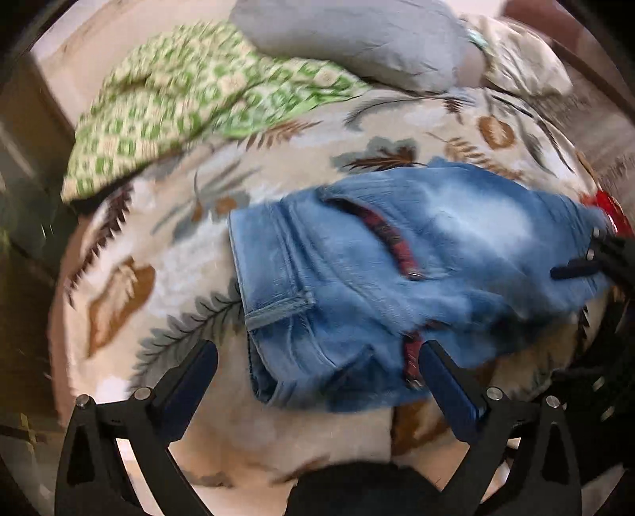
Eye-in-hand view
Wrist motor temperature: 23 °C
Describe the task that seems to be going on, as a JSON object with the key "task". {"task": "folding or handling clothing"}
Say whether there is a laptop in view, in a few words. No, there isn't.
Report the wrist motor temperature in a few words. 23 °C
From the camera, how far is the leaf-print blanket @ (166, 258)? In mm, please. 261 millimeters.
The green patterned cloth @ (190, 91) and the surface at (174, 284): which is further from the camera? The green patterned cloth @ (190, 91).
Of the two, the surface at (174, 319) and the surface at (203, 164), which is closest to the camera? The surface at (174, 319).
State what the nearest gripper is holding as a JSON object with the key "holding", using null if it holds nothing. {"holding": null}
